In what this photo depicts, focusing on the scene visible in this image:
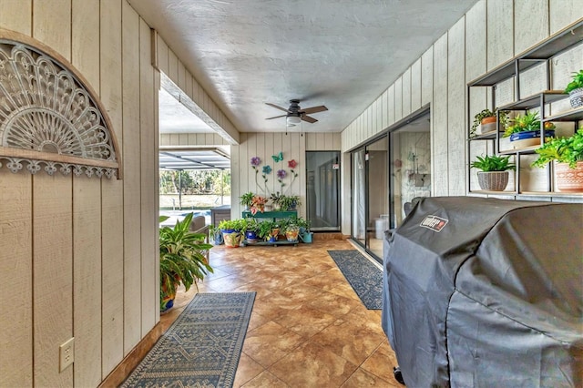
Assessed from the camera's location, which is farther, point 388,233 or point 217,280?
point 217,280

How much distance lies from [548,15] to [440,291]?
156cm

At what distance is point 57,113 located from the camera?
1111mm

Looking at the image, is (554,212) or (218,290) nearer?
(554,212)

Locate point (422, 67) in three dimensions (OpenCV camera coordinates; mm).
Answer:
(1284, -1239, 2348)

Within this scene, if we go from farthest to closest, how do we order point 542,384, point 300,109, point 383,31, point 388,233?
point 300,109, point 383,31, point 388,233, point 542,384

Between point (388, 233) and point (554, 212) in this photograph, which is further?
point (388, 233)

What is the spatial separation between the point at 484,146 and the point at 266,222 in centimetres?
416

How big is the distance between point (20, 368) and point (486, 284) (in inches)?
70.4

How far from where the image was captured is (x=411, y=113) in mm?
2590

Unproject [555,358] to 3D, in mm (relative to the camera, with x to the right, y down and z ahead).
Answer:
(662, 412, 600)

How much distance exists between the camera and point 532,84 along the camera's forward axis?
136cm

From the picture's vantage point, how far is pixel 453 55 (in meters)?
1.92

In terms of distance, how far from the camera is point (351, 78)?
9.50ft

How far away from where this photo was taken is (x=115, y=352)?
150 cm

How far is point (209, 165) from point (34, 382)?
847 cm

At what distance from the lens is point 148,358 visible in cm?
175

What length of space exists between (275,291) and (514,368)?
8.12 feet

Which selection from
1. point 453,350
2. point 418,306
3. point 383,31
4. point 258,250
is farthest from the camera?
point 258,250

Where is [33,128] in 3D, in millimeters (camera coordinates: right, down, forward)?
(-1085, -274, 1004)

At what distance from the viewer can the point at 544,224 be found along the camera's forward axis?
2.81 feet

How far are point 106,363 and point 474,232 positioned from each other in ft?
6.77

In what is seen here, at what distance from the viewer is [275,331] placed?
208cm
